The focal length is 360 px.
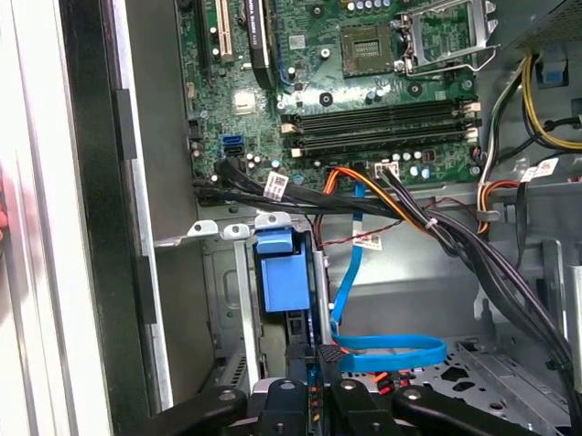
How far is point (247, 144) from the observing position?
312 millimetres

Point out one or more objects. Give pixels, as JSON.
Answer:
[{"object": "blue flat wire", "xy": [389, 362]}]

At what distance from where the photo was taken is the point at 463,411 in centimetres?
9.8

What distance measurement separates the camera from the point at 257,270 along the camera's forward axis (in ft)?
0.578

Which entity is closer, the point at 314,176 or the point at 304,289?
the point at 304,289

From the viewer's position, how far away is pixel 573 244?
0.684ft

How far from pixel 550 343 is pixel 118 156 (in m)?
0.241

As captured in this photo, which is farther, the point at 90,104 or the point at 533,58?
the point at 533,58

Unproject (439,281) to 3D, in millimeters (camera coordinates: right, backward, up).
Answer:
(134, -327, -57)

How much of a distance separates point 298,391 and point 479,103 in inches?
11.74

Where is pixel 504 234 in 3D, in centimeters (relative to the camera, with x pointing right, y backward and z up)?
(15.6, -26.4, -1.2)

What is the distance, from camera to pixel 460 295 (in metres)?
0.326

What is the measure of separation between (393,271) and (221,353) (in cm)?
17.4

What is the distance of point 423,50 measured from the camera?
30.3cm

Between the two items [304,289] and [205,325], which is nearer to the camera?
[304,289]

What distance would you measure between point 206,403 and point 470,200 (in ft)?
0.931

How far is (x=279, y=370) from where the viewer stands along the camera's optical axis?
0.591ft

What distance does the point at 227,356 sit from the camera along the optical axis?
330 millimetres
